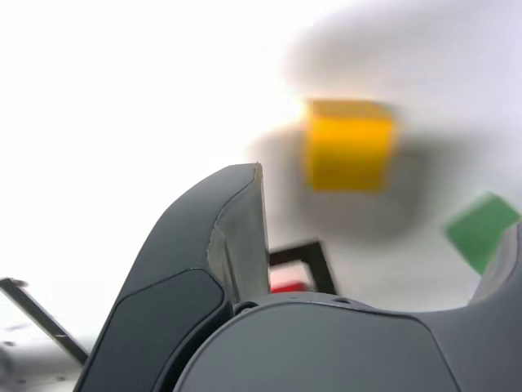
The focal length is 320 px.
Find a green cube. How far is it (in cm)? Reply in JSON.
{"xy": [481, 230], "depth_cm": 20.1}
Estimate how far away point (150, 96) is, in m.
0.193
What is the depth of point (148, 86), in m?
0.190
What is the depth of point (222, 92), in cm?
19.0
